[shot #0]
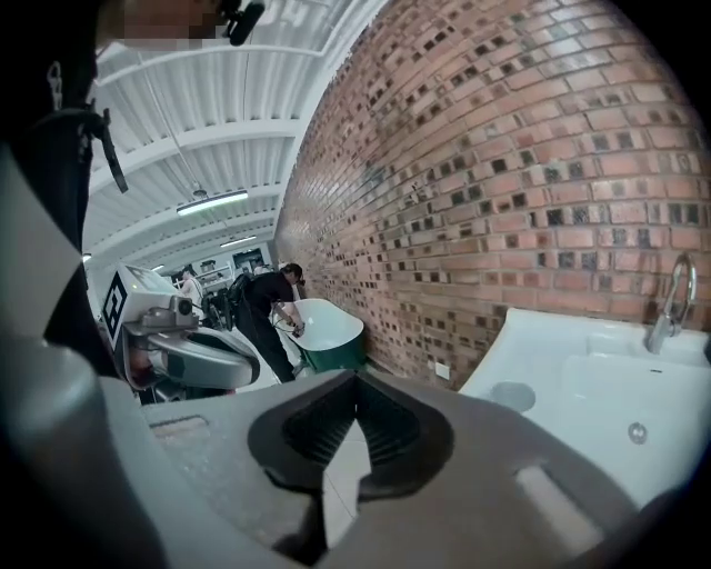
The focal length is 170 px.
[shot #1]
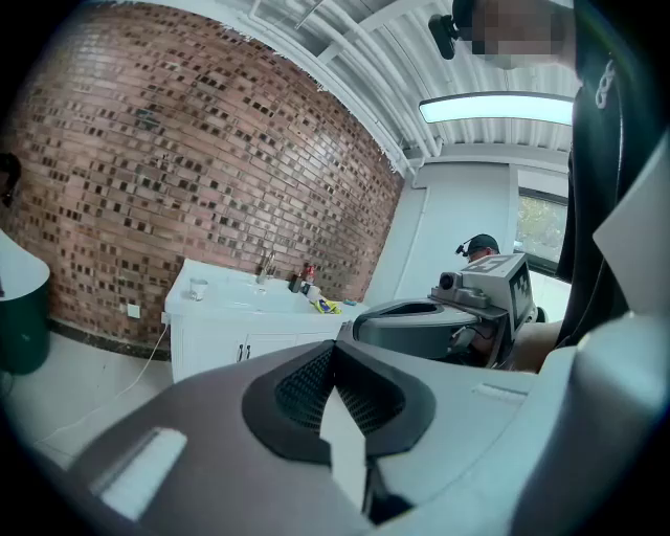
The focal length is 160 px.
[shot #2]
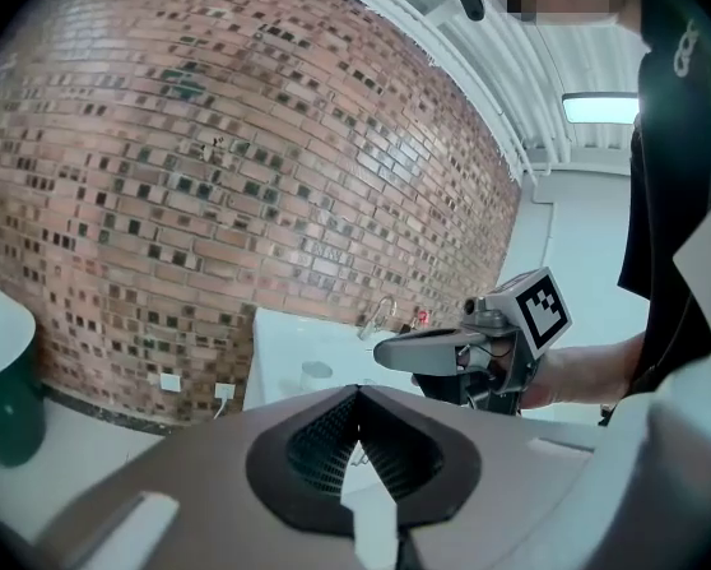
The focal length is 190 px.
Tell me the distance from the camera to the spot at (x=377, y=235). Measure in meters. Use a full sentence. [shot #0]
From the lens, the spot at (x=377, y=235) is about 1.00 m away.
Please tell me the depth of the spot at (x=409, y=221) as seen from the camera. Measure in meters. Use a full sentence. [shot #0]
In camera coordinates, the spot at (x=409, y=221) has a depth of 0.76 m.
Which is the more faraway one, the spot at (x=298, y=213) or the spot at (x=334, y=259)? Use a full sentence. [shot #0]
In terms of distance to the camera, between the spot at (x=298, y=213) and the spot at (x=334, y=259) the larger belongs to the spot at (x=298, y=213).
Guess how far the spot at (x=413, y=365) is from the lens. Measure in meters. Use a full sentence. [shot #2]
The camera sees the spot at (x=413, y=365) at a depth of 0.16 m.
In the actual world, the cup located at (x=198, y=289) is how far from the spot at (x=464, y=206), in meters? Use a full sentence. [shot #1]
The cup located at (x=198, y=289) and the spot at (x=464, y=206) are 2.26 m apart.
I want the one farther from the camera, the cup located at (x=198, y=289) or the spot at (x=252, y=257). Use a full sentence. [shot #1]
Of the pair the cup located at (x=198, y=289) and the spot at (x=252, y=257), the one farther out is the spot at (x=252, y=257).
